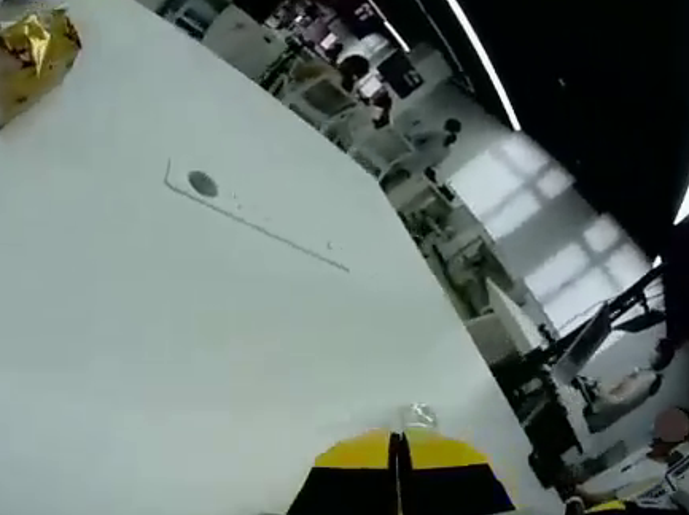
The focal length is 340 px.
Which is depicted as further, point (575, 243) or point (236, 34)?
point (575, 243)

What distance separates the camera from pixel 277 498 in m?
0.176

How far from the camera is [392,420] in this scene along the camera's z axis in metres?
0.327

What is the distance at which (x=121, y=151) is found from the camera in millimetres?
270

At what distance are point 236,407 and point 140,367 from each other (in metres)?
0.072

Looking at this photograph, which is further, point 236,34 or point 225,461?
point 236,34

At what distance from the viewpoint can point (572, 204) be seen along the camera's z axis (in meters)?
4.192

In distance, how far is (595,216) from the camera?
393.3cm

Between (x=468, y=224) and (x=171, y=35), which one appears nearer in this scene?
(x=171, y=35)

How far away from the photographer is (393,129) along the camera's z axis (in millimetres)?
2866

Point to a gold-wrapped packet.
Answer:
[18, 53]

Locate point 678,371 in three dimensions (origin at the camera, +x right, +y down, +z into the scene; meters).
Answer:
(4.132, 1.406, 2.457)

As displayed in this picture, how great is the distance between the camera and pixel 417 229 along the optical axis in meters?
4.679

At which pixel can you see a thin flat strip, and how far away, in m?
(256, 213), 0.405 m

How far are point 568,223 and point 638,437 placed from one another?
3263 millimetres

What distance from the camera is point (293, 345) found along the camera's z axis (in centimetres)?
30.0

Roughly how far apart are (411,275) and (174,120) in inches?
22.42

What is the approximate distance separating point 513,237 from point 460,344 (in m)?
4.510

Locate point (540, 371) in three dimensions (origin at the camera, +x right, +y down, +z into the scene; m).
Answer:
(0.506, 0.299, 0.739)
